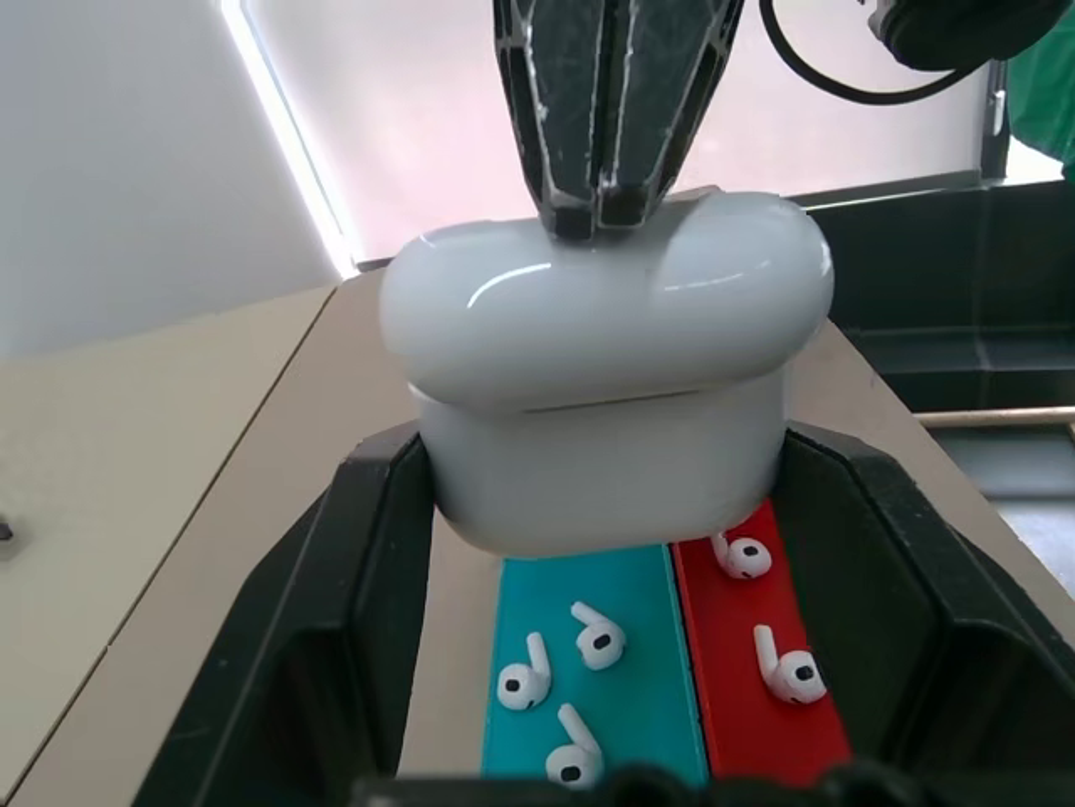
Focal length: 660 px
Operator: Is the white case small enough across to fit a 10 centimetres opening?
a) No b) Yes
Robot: b) Yes
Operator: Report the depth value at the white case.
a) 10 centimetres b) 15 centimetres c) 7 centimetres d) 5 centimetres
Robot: c) 7 centimetres
